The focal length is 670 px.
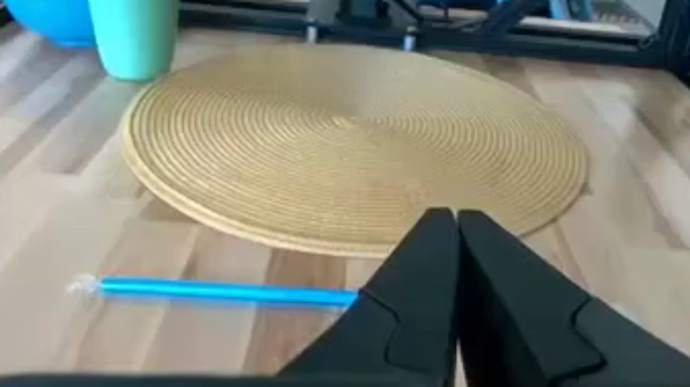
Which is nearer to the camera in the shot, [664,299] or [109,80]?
[664,299]

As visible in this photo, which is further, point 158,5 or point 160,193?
point 158,5

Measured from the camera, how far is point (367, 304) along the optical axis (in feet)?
0.24

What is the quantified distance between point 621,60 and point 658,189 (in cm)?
30.3

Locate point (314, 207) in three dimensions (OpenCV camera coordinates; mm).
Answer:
(-19, 9, 438)

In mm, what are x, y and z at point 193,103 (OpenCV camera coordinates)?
(-126, -77, 569)

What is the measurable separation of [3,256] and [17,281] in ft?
0.08

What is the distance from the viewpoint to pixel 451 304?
7.3cm

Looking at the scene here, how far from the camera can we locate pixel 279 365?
0.32 meters

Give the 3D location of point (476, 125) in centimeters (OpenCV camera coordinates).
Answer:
(11.5, -5.9, 57.2)

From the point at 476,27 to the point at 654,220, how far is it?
1.224ft

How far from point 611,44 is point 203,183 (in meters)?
0.54

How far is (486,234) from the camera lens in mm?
95

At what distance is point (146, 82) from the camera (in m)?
0.61

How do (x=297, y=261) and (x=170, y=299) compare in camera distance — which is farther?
(x=297, y=261)

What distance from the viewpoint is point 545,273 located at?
0.266ft

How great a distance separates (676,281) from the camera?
393 mm

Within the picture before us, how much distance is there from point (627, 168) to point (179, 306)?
1.189ft

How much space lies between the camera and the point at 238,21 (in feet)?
2.53

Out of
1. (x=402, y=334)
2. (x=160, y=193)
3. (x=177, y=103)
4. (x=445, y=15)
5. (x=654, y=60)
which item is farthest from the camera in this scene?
(x=445, y=15)

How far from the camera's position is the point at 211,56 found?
0.68 metres

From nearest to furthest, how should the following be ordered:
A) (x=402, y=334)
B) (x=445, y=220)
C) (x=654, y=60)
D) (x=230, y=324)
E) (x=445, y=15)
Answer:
1. (x=402, y=334)
2. (x=445, y=220)
3. (x=230, y=324)
4. (x=654, y=60)
5. (x=445, y=15)

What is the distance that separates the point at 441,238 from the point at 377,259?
0.31 meters
